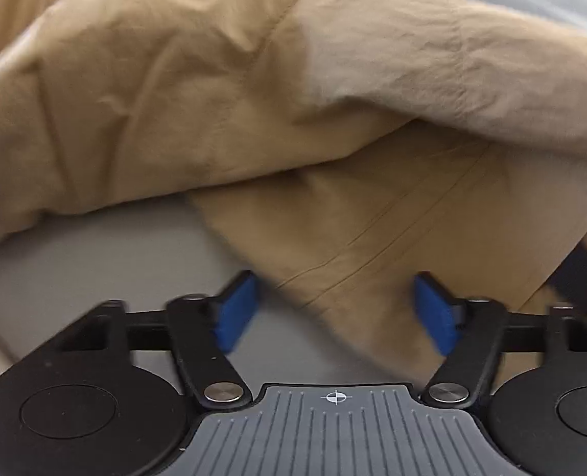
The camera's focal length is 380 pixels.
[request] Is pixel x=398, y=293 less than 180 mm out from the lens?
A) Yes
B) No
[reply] A
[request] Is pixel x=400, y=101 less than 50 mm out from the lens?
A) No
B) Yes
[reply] A
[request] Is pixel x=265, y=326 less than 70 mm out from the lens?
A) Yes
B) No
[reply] B
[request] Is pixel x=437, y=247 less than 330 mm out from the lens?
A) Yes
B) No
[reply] A
